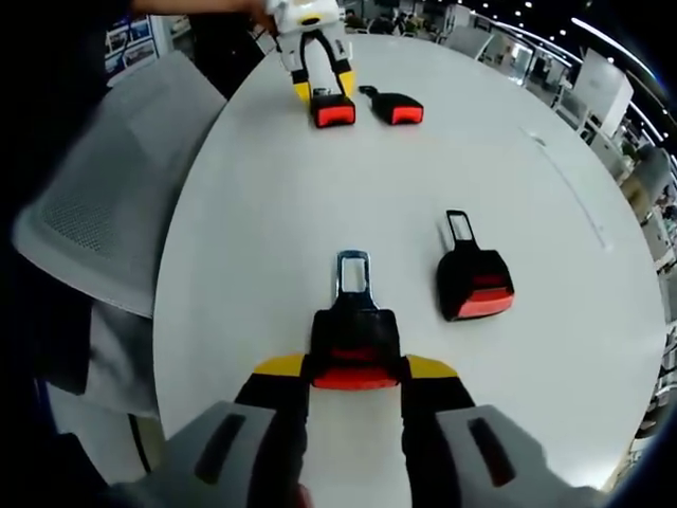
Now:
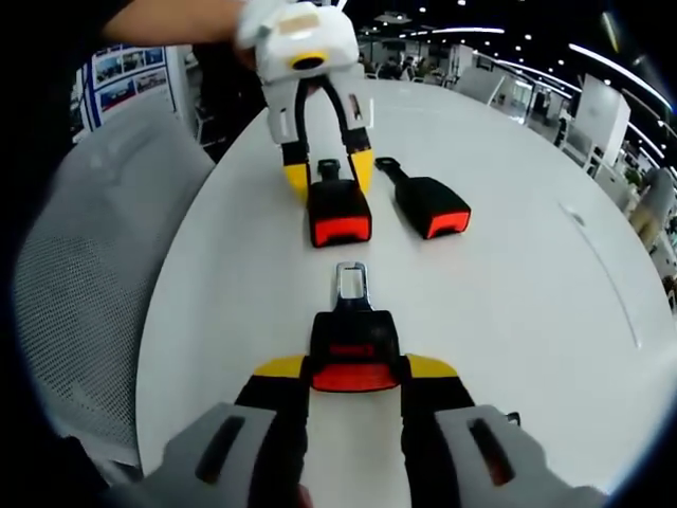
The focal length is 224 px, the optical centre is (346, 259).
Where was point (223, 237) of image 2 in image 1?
[246, 134]
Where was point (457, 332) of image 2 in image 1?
[413, 169]
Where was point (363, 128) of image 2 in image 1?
[346, 59]
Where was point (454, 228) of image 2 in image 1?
[411, 118]
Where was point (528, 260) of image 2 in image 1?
[477, 147]
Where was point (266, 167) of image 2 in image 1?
[273, 96]
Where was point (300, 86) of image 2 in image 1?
[303, 37]
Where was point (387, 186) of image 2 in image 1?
[367, 101]
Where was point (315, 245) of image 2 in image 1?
[317, 125]
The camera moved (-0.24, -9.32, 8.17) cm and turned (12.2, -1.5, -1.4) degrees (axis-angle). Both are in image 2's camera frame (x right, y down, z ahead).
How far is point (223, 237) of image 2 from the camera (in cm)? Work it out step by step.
Same point in image 1: (246, 134)
Lens distortion: too large to triangulate
Depth by eye ≈ 19.8 cm
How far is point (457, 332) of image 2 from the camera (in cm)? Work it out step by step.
Same point in image 1: (413, 169)
Lens distortion: too large to triangulate
Depth by eye ≈ 13.5 cm
